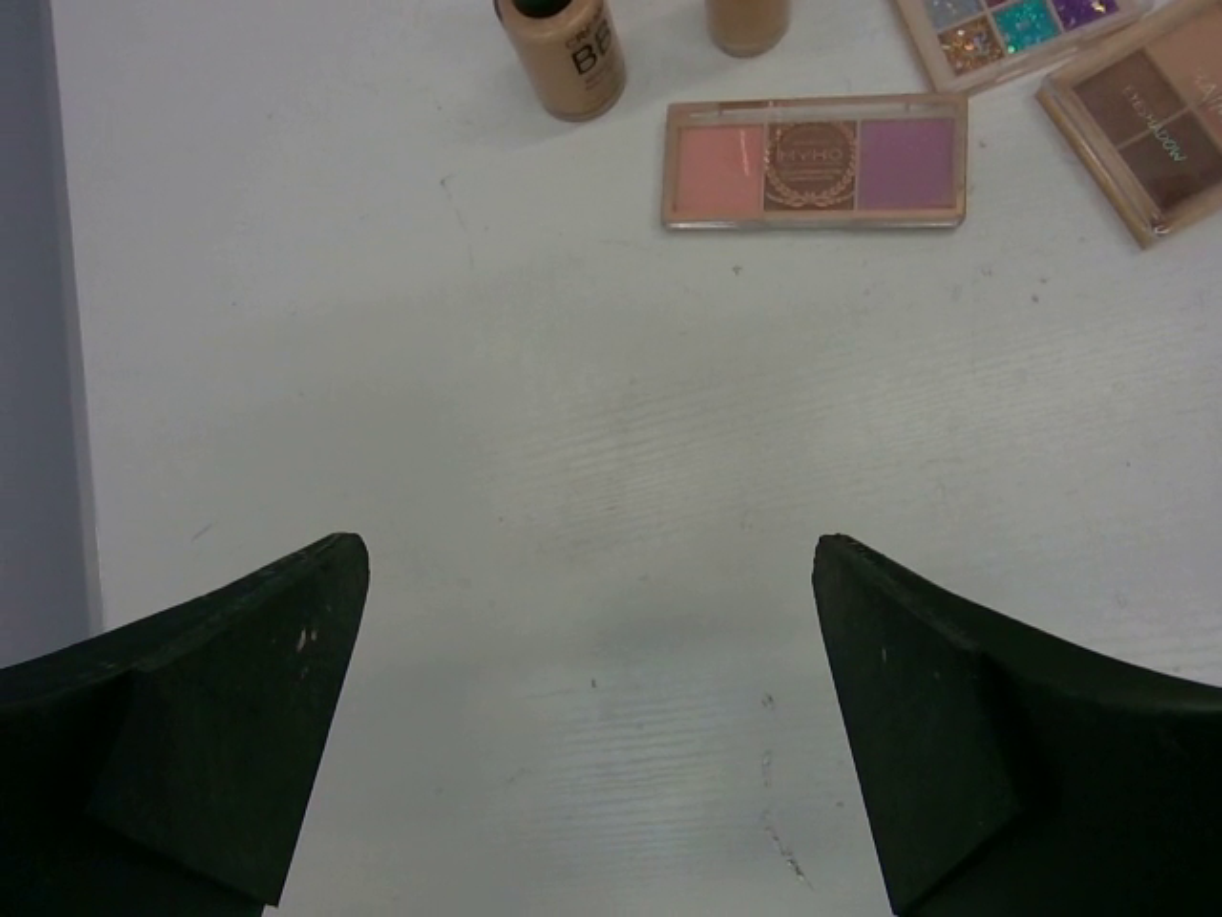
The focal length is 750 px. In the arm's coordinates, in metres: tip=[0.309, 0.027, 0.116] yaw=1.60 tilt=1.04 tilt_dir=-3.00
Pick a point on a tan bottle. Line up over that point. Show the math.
Tan bottle: at (739, 39)
Where the gripper would land: (667, 560)
Gap right in the picture: about 0.031 m
Gap up in the picture: about 0.186 m
Picture right, in the arm's axes = (cos(yaw), sin(yaw)) = (cos(1.60), sin(1.60)) = (-0.029, 1.000)
Picture up, in the arm's axes = (-sin(yaw), cos(yaw)) = (-1.000, -0.029)
Move = gap right * picture right + gap up * picture up = 0.031 * (-0.029, 1.000) + 0.186 * (-1.000, -0.029) = (-0.187, 0.026) m
New position = tip + move = (0.309, 0.027) + (-0.187, 0.026) = (0.122, 0.053) m
Distance to move = sqrt((-0.187)^2 + 0.026^2) = 0.189 m
Lined up to begin with (within 0.02 m)? 0.189 >= 0.02, so no
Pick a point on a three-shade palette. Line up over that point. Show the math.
Three-shade palette: at (850, 161)
Where the gripper would land: (667, 560)
Gap right in the picture: about 0.069 m
Gap up in the picture: about 0.138 m
Picture right, in the arm's axes = (cos(yaw), sin(yaw)) = (cos(1.60), sin(1.60)) = (-0.029, 1.000)
Picture up, in the arm's axes = (-sin(yaw), cos(yaw)) = (-1.000, -0.029)
Move = gap right * picture right + gap up * picture up = 0.069 * (-0.029, 1.000) + 0.138 * (-1.000, -0.029) = (-0.140, 0.065) m
New position = tip + move = (0.309, 0.027) + (-0.140, 0.065) = (0.169, 0.092) m
Distance to move = sqrt((-0.140)^2 + 0.065^2) = 0.154 m
Lined up to begin with (within 0.02 m)? 0.154 >= 0.02, so no
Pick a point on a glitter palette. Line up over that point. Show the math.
Glitter palette: at (974, 42)
Where the gripper would land: (667, 560)
Gap right in the picture: about 0.113 m
Gap up in the picture: about 0.179 m
Picture right, in the arm's axes = (cos(yaw), sin(yaw)) = (cos(1.60), sin(1.60)) = (-0.029, 1.000)
Picture up, in the arm's axes = (-sin(yaw), cos(yaw)) = (-1.000, -0.029)
Move = gap right * picture right + gap up * picture up = 0.113 * (-0.029, 1.000) + 0.179 * (-1.000, -0.029) = (-0.182, 0.108) m
New position = tip + move = (0.309, 0.027) + (-0.182, 0.108) = (0.127, 0.135) m
Distance to move = sqrt((-0.182)^2 + 0.108^2) = 0.212 m
Lined up to begin with (within 0.02 m)? 0.212 >= 0.02, so no
